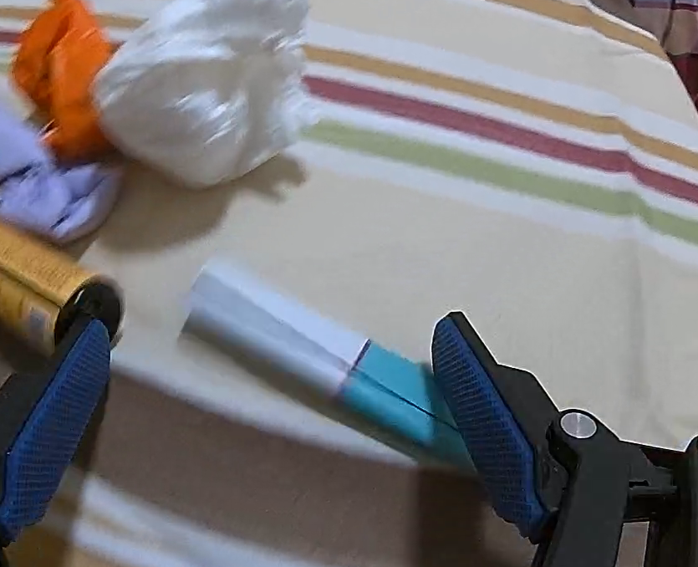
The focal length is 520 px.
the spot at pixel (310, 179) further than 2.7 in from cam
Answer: yes
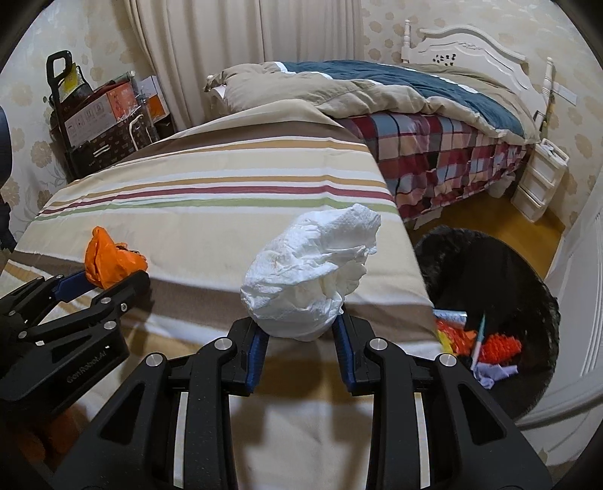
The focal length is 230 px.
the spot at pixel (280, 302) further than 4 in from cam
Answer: no
